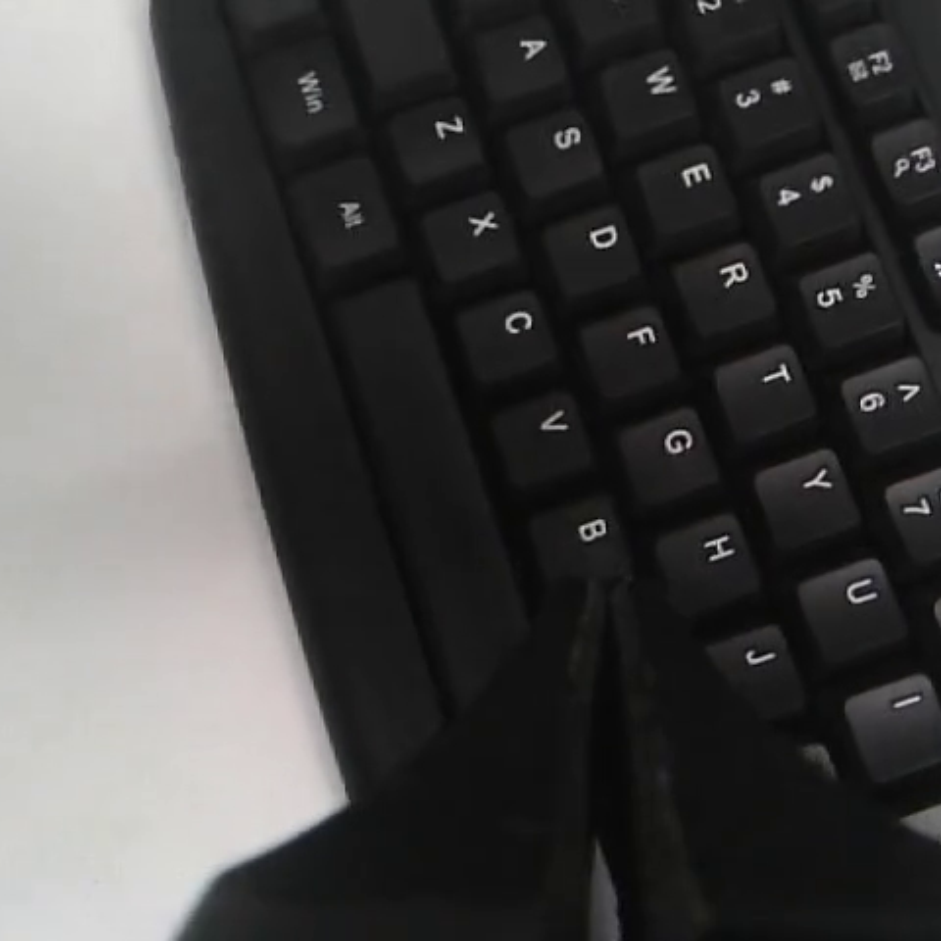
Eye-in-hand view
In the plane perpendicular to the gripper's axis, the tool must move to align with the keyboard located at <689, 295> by 15 millimeters right and 38 millimeters up.
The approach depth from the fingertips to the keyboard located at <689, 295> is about 62 millimeters.
